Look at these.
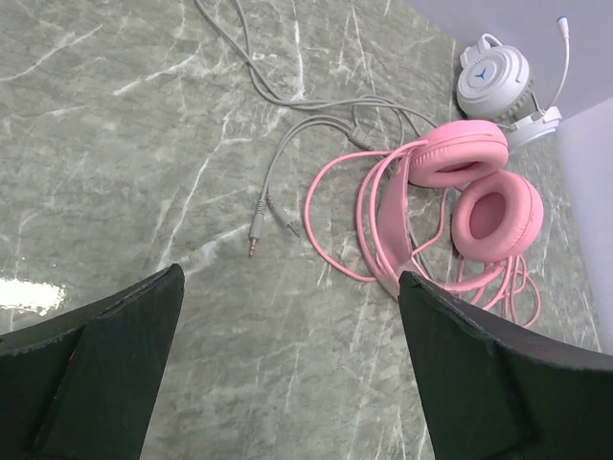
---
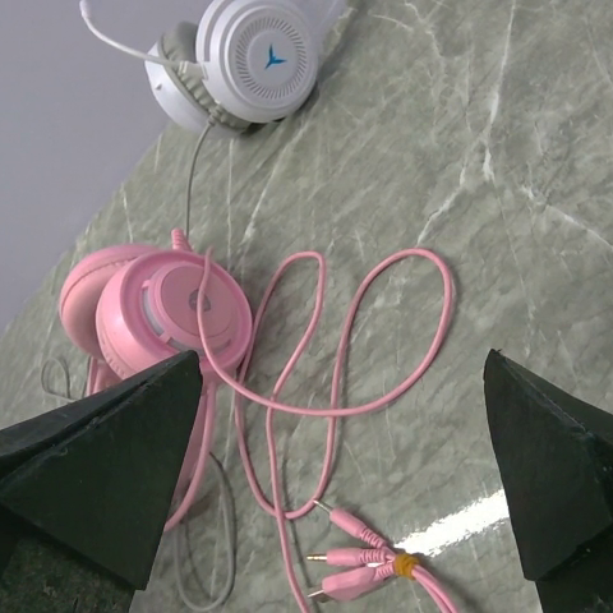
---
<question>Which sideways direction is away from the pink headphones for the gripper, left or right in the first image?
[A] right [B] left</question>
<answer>B</answer>
